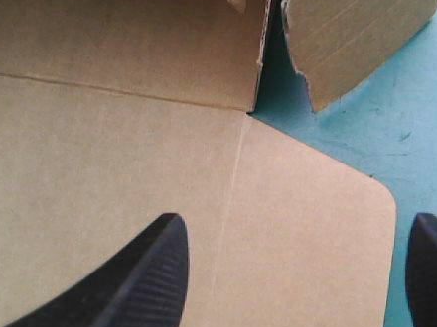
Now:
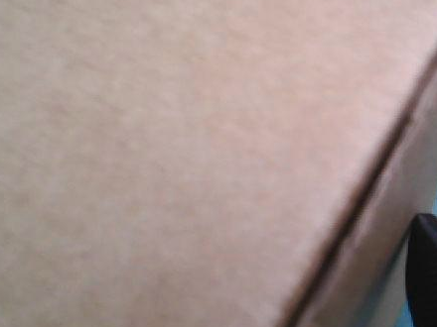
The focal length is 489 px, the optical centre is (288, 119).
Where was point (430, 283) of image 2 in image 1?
on the gripper
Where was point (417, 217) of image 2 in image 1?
on the gripper
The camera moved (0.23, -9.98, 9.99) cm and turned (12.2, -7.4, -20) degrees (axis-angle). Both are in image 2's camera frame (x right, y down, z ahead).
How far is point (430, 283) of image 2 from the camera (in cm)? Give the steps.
Same point in image 1: it moves with the camera, so can't triangulate
Estimated depth ≈ 10.3 cm
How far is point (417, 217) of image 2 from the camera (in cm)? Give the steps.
Same point in image 1: it moves with the camera, so can't triangulate
Estimated depth ≈ 11.5 cm
